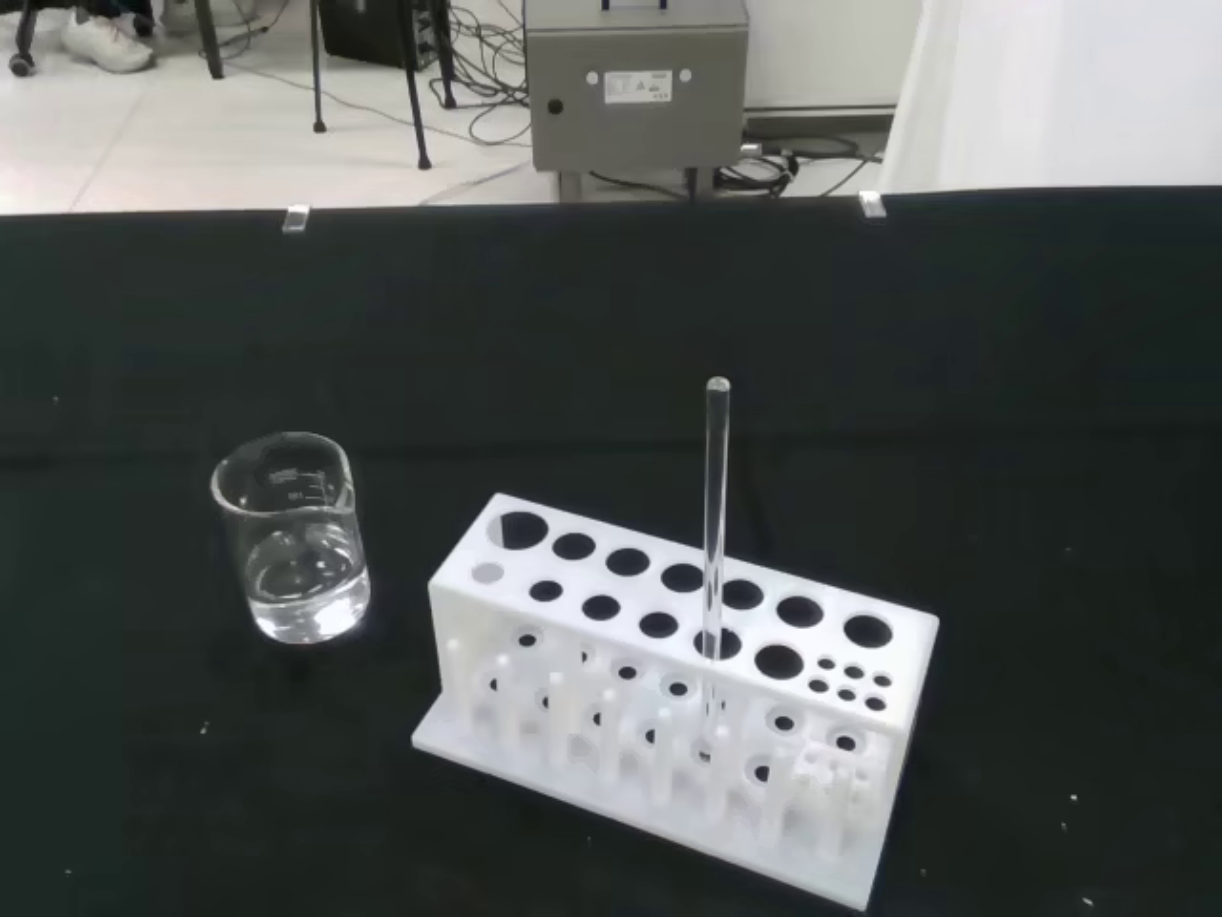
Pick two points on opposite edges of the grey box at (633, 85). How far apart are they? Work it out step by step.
Physical size: about 45.6 cm
Edges: (529, 85), (743, 85)
Apparent size = 743 - 529 = 214 px
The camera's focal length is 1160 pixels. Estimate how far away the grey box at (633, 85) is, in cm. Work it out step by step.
Depth = focal length * physical size / apparent size = 1160 * 45.6 / 214 = 247.2 cm
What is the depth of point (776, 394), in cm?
81.5
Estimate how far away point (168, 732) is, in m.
0.595
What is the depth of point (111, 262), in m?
0.960
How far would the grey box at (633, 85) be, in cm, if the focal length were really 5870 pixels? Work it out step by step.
Depth = focal length * physical size / apparent size = 5870 * 45.6 / 214 = 1250.8 cm
